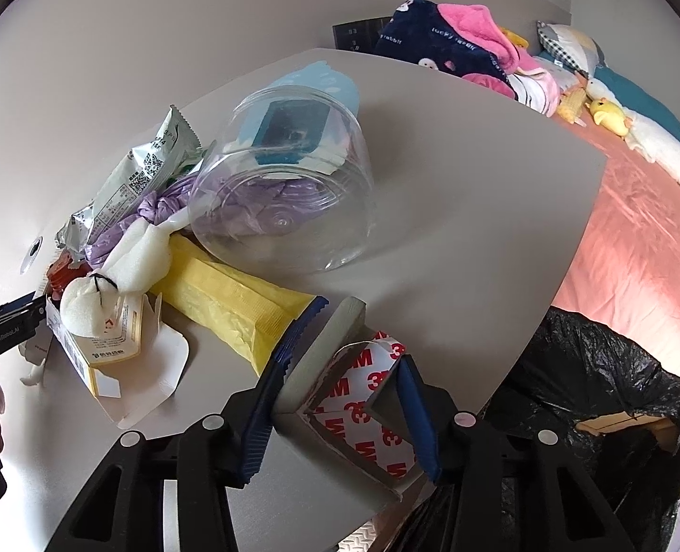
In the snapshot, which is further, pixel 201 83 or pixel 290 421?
pixel 201 83

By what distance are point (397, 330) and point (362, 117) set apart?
7.72 inches

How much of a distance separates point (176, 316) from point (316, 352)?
0.10 m

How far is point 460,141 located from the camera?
20.4 centimetres

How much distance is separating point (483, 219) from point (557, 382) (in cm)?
23.2

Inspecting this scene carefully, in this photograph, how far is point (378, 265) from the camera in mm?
151

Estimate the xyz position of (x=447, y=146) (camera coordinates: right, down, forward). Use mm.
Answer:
(83, -103, 201)

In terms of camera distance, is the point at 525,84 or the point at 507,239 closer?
the point at 507,239

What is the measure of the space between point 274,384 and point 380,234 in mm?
100

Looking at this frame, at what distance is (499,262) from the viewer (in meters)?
0.14

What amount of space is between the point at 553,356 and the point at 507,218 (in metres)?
0.17

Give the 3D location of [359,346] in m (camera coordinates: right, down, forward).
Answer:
(0.008, 0.028, 0.114)

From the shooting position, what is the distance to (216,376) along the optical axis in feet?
0.42

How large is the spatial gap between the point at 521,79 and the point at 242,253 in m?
0.74

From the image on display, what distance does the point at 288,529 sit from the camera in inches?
3.49

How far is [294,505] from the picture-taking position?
9.5cm

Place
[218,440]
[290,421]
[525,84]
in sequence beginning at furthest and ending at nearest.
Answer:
[525,84], [290,421], [218,440]

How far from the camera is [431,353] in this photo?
0.410ft

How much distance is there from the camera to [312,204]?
128 millimetres

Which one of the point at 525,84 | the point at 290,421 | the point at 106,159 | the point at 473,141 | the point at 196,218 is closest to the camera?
the point at 290,421

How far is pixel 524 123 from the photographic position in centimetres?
22.1

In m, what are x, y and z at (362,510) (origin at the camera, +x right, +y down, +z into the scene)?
(0.010, 0.097, 0.092)
